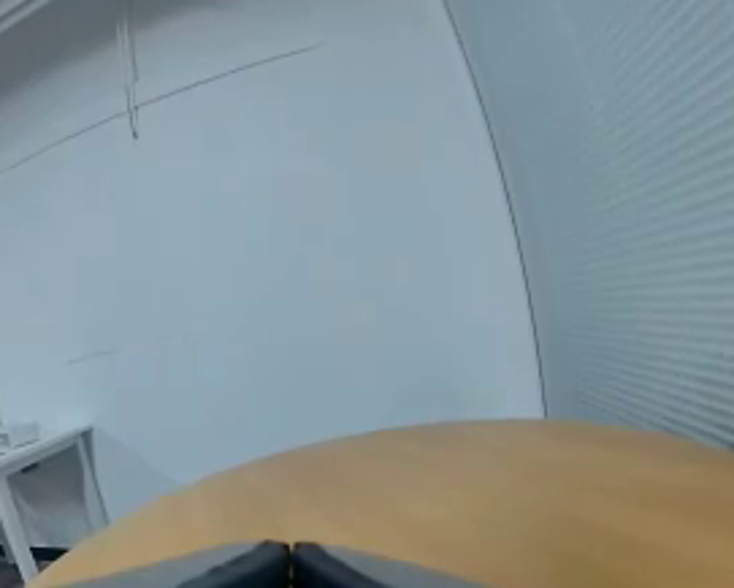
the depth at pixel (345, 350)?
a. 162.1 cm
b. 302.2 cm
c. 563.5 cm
a. 162.1 cm
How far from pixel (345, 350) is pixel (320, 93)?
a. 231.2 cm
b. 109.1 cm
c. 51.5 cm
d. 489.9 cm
b. 109.1 cm
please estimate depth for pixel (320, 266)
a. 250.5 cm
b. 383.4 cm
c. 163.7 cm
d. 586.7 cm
c. 163.7 cm
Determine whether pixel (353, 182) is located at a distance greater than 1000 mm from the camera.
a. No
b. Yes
b. Yes
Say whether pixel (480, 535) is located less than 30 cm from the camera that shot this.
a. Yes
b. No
b. No
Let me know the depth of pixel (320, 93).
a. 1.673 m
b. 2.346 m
a. 1.673 m
